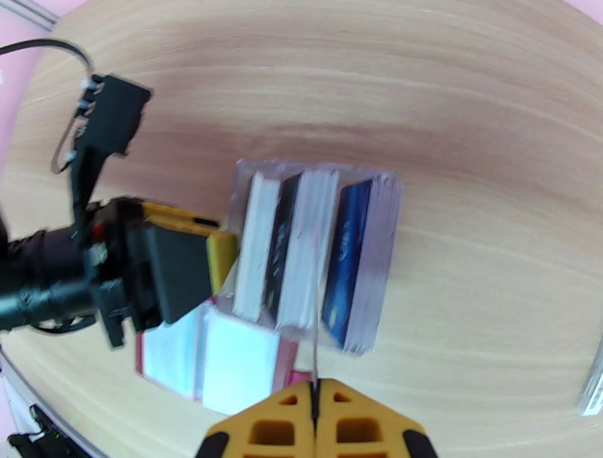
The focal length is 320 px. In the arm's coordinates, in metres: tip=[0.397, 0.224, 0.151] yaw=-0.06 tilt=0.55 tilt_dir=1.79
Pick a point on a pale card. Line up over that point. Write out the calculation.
Pale card: pixel (252, 241)
Spot straight below the gripper: (338, 339)
Error right in the image ≈ -0.052 m
Error up in the image ≈ 0.051 m
Image right, in the arm's axes = (cos(yaw), sin(yaw)) = (cos(-0.06), sin(-0.06)) = (0.998, -0.060)
Image up, in the arm's axes = (-sin(yaw), cos(yaw)) = (0.060, 0.998)
Move = error right × image right + error up × image up = -0.052 × (0.998, -0.060) + 0.051 × (0.060, 0.998) = (-0.049, 0.054) m
New position = tip + move = (0.397, 0.224) + (-0.049, 0.054) = (0.348, 0.278) m
Length of the move = √((-0.049)² + 0.054²) = 0.073 m
Lined up to begin with (within 0.02 m)? 0.073 ≥ 0.02, so no
